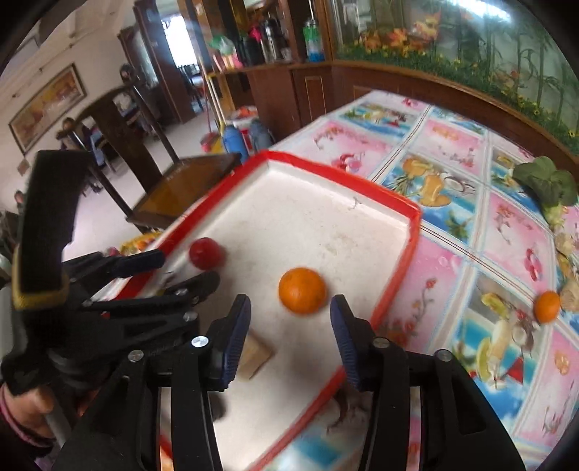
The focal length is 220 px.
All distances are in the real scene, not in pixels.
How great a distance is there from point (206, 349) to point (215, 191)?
0.193 m

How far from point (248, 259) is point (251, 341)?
7.9cm

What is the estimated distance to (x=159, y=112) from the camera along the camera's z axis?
2813 mm

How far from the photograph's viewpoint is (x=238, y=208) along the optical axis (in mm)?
248

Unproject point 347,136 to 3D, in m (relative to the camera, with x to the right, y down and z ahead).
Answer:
(0.094, -0.166, 0.313)

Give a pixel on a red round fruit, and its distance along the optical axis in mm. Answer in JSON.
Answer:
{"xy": [206, 253], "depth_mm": 190}

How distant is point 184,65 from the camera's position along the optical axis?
2.479 m

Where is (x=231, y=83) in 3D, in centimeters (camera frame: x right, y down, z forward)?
(-48.5, -137.4, 152.9)

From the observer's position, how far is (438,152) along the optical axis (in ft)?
0.877

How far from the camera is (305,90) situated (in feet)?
3.657

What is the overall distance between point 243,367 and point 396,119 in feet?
1.462

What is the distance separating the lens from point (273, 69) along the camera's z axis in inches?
41.54

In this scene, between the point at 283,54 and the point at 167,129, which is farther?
the point at 167,129

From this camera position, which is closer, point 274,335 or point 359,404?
point 359,404

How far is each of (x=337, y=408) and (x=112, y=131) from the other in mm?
1022

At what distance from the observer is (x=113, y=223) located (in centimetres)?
164.0

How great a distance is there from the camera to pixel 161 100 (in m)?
2.618

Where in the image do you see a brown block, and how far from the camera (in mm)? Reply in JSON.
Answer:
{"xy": [257, 353], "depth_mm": 145}

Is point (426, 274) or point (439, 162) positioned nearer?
point (426, 274)
